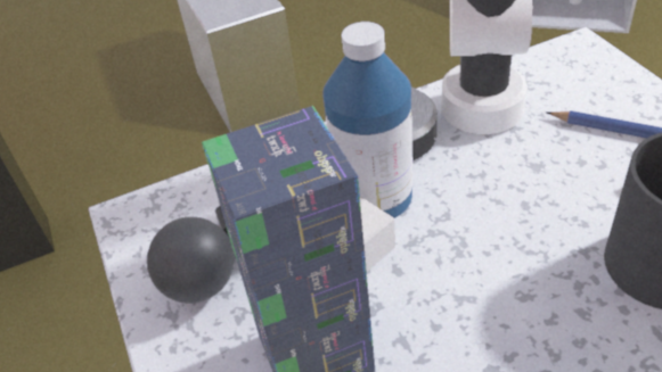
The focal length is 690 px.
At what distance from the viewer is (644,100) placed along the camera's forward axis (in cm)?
67.0

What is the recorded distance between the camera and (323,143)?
372 millimetres

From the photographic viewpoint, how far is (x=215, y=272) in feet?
1.684

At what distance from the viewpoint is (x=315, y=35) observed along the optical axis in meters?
2.383

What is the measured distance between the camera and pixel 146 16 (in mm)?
2581

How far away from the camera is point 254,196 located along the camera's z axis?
34.9 centimetres

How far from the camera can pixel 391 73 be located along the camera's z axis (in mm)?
510

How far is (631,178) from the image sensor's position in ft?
1.540

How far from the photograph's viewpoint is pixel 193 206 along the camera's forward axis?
624mm
